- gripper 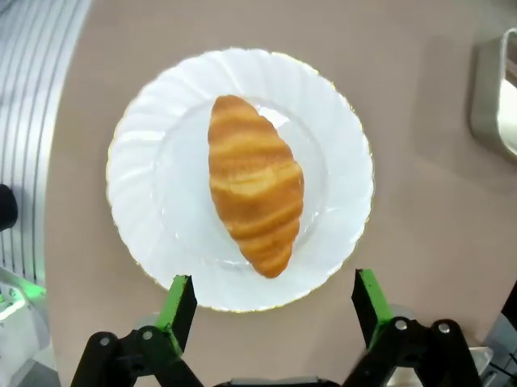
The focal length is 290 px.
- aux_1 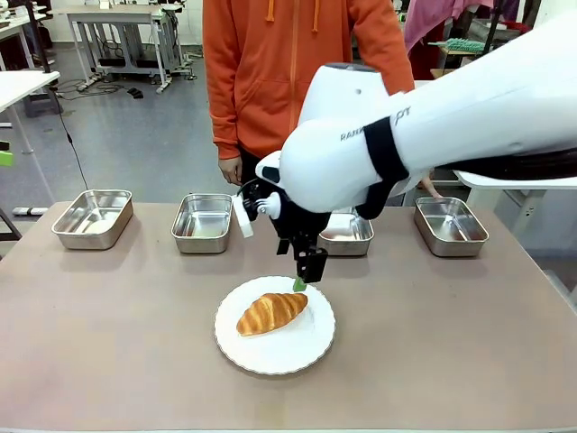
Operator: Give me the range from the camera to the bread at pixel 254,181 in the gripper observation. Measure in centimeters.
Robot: about 19.4 centimetres
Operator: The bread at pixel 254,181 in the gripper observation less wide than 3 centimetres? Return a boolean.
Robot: false
